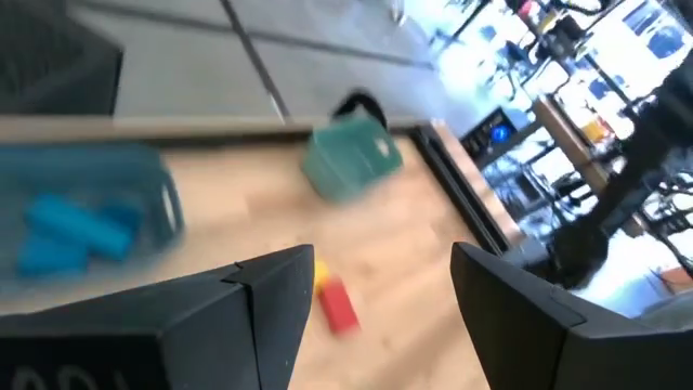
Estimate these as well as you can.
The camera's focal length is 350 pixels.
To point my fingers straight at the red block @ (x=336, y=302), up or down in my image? down
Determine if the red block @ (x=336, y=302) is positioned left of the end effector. Yes.
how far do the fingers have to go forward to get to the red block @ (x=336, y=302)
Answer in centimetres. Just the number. 24.1
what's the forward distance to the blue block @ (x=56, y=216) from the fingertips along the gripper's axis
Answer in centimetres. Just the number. 16.3
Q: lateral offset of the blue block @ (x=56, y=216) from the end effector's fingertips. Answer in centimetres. left 25.0
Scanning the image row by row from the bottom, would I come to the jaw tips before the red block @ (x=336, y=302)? No.
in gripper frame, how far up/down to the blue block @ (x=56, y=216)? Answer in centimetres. down 5.5
